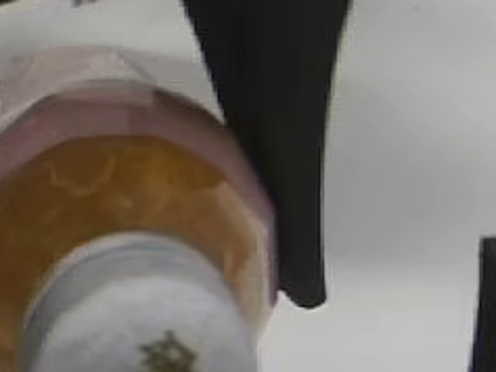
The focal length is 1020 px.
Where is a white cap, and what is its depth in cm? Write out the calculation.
Pixel: (137, 354)
Opposite edges: (24, 369), (256, 369)
Size in pixels = 256 - 24 = 232 px
Physical size ≈ 2.8 cm
Distance = focal length * physical size / size in pixels = 1020 * 2.8 / 232 = 12.3 cm
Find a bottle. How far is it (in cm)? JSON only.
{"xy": [105, 220], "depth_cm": 15.6}
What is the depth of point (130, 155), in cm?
16.6
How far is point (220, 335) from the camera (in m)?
0.13
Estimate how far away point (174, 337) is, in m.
0.12
